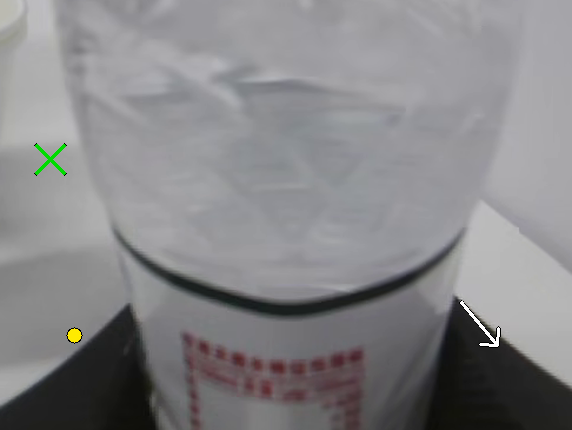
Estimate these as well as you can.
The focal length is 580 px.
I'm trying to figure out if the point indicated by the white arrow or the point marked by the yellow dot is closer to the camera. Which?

point indicated by the white arrow

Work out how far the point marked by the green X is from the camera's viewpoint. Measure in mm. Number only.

342

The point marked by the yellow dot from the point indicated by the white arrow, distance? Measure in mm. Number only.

199

